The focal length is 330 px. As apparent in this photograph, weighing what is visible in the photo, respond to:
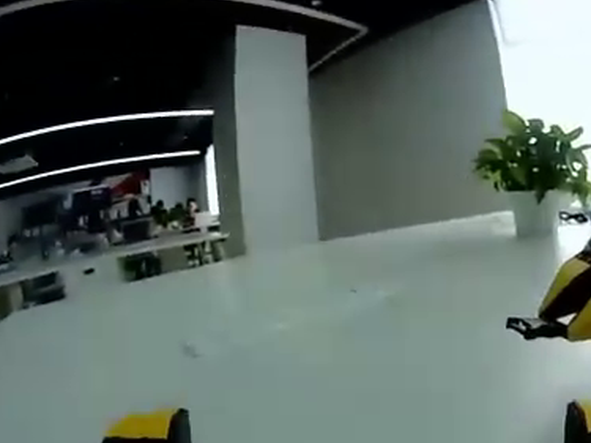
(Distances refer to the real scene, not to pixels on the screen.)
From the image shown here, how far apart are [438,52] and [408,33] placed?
1.347 ft

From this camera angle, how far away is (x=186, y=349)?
1.088 ft

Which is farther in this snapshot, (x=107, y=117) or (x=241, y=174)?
(x=107, y=117)

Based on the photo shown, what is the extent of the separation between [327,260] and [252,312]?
323 mm

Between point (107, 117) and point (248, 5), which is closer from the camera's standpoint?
point (248, 5)

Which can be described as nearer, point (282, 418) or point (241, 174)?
point (282, 418)

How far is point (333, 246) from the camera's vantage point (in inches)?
36.47

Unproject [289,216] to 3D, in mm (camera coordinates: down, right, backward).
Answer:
(-40, -54, -2818)

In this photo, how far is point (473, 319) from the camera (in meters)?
0.301

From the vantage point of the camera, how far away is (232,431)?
0.186m

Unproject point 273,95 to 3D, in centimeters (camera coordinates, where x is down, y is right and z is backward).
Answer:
(-106.2, -22.3, -269.7)

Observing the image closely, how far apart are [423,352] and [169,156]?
5.677 m

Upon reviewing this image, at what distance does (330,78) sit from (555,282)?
379.4 centimetres

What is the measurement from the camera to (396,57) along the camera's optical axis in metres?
2.765

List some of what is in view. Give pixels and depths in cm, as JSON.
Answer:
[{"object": "potted plant", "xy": [533, 160], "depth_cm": 69.1}, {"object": "white pillar", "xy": [273, 136], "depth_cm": 272.1}]

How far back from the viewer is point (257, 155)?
8.771ft

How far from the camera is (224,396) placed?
0.232m

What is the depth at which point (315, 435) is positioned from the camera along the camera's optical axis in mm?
172
